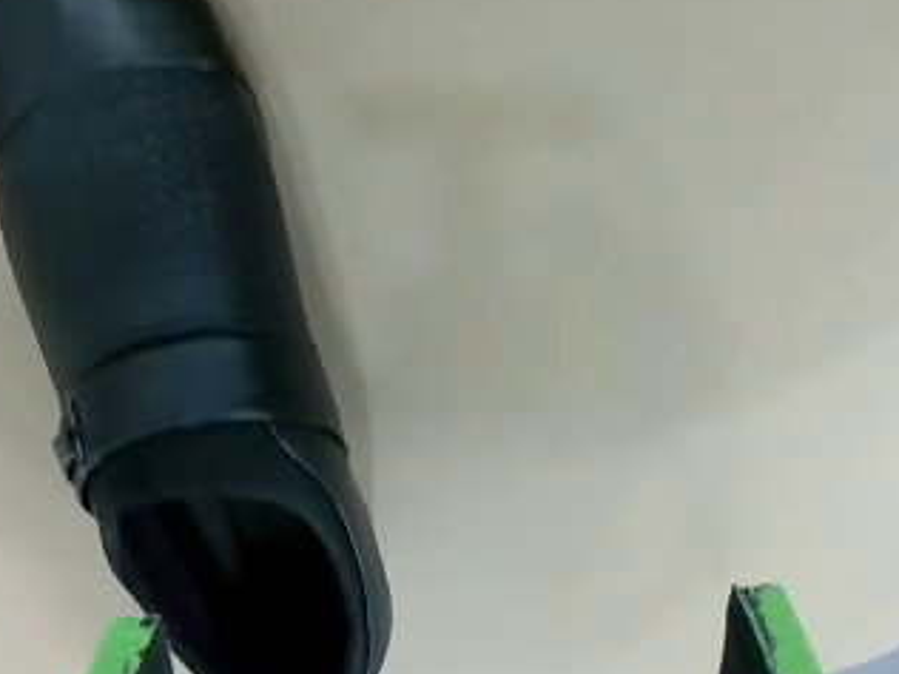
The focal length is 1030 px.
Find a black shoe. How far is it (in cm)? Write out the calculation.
Position in the image: (123, 132)
Opposite edges: (42, 346), (294, 278)
Span in the image = √((294 − 42)² + (346 − 278)²) = 261 px
True span ≈ 7.4 cm
Distance from the camera = focal length × true span ÷ span in the image = 1030 × 7.4 ÷ 261 = 29.2 cm
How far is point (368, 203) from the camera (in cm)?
32.9
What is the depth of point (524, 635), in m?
0.394
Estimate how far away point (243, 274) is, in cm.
26.6
